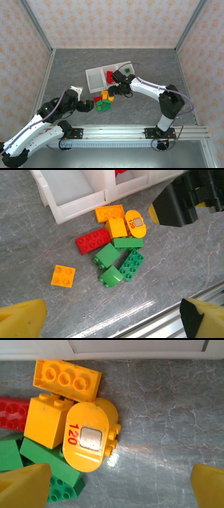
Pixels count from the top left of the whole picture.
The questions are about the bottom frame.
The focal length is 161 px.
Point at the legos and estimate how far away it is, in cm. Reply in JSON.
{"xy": [50, 420], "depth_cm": 14.0}
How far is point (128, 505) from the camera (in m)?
0.17
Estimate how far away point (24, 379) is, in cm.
17.4
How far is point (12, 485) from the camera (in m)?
0.07
